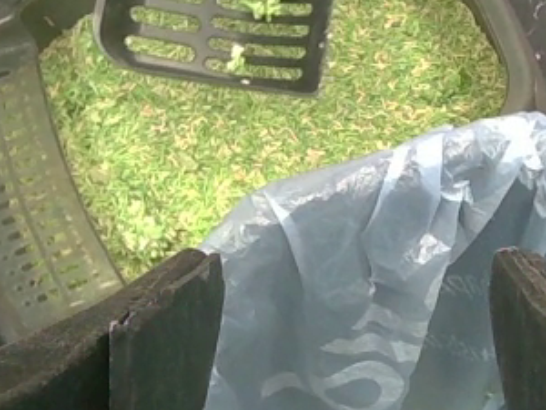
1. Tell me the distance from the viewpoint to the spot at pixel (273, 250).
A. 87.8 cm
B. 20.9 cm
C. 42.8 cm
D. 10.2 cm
B.
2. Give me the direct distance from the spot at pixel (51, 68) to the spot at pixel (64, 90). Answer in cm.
1.9 cm
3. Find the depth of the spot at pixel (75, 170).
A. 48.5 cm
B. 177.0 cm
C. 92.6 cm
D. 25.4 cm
A.
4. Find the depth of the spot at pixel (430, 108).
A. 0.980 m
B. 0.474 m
B.
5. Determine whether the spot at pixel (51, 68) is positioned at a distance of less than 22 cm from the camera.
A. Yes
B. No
B.
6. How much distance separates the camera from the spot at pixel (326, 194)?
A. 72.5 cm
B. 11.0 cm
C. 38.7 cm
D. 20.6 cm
D.
